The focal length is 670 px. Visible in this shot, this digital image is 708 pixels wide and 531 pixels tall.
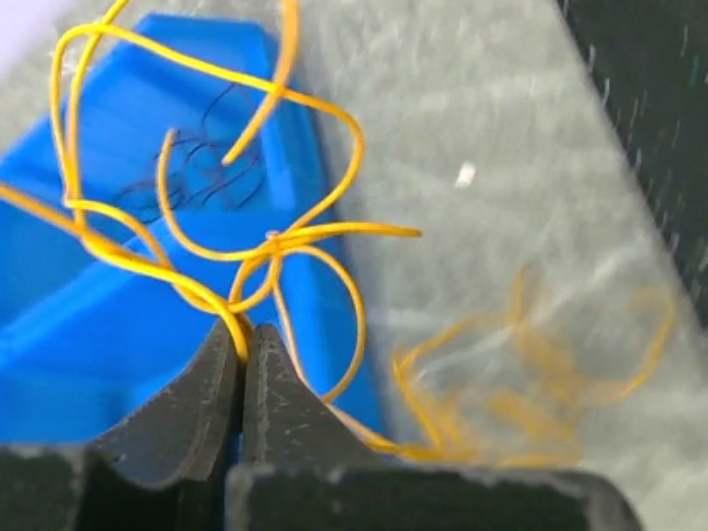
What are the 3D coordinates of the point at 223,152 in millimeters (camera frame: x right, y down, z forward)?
(-95, -82, 476)

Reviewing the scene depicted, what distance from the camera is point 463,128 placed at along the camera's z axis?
372 mm

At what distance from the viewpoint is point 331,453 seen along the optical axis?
7.9 centimetres

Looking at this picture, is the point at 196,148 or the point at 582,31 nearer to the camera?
the point at 582,31

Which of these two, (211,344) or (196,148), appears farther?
(196,148)

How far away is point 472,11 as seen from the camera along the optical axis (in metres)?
0.39

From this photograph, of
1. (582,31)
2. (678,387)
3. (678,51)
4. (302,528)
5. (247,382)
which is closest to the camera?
(302,528)

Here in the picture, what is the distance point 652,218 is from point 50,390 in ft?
1.23

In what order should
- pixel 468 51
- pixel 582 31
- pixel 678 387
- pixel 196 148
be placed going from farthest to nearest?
pixel 196 148 → pixel 468 51 → pixel 582 31 → pixel 678 387

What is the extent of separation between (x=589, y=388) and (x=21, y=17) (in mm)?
761

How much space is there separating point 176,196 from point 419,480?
0.48m

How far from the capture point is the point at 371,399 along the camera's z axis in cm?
34.4

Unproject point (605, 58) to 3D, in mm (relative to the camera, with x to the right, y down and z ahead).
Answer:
(120, -100, 333)

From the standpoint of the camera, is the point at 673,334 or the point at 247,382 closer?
the point at 247,382

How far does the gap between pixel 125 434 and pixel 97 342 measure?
344 millimetres

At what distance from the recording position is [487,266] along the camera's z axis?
345 mm

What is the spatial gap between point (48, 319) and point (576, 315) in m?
0.28

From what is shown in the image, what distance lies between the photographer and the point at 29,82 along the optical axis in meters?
0.73

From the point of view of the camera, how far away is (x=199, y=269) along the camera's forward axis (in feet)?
1.12

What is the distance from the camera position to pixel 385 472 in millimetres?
35

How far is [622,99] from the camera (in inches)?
12.75

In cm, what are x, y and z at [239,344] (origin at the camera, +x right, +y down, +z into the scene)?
(-2.2, 1.5, 12.6)

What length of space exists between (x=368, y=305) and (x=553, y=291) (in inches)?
4.08
